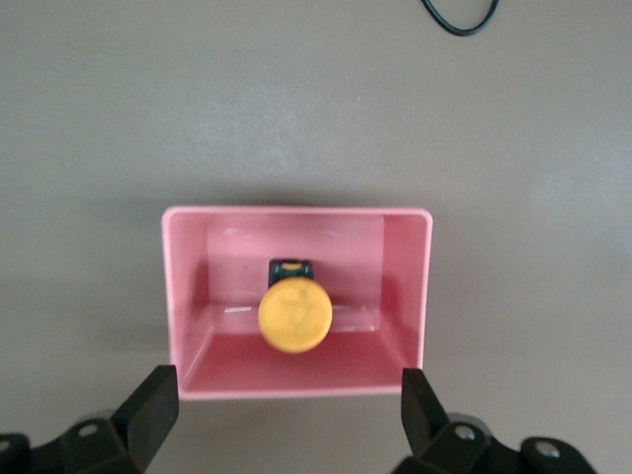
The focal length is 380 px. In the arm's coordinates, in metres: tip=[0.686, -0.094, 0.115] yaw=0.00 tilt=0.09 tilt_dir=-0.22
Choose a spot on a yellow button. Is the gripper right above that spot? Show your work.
Yellow button: pixel (294, 308)
Where the gripper would land: (291, 341)
Gap right in the picture ≈ 0.003 m
Gap up in the picture ≈ 0.018 m
Picture right, in the arm's axes = (cos(yaw), sin(yaw)) = (cos(0.00), sin(0.00)) = (1.000, 0.000)
Picture up, in the arm's axes = (-sin(yaw), cos(yaw)) = (0.000, 1.000)
Move = gap right × picture right + gap up × picture up = 0.003 × (1.000, 0.000) + 0.018 × (0.000, 1.000) = (0.003, 0.018) m
New position = tip + move = (0.686, -0.094) + (0.003, 0.018) = (0.689, -0.076) m
Distance to move = √(0.003² + 0.018²) = 0.018 m
Lined up (within 0.02 m)? 0.018 < 0.02, so yes
